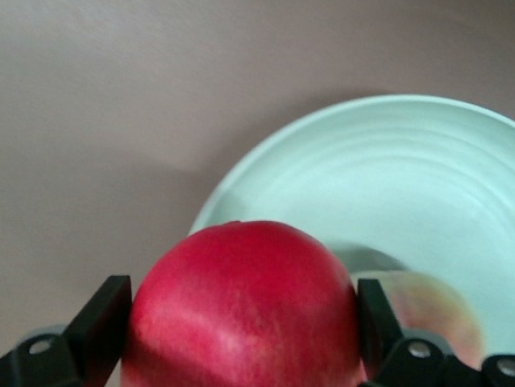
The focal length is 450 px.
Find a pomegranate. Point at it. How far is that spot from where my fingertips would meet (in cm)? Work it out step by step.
Where the fingertips would meet: at (247, 294), depth: about 16.4 cm
Pomegranate: at (244, 315), depth: about 11.9 cm
Ahead = object depth - fingertip depth = 11.9 - 16.4 = -4.5 cm
Right of the fingertips: about 0.2 cm
Down from the fingertips: about -1.1 cm
Total distance = sqrt(ahead^2 + right^2 + down^2) = sqrt((-4.5)^2 + 0.2^2 + (-1.1)^2) = 4.6 cm
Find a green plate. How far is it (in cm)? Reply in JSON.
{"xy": [431, 182], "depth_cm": 23.5}
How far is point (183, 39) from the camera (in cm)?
23.9
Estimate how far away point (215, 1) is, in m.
0.24
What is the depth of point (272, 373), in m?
0.11
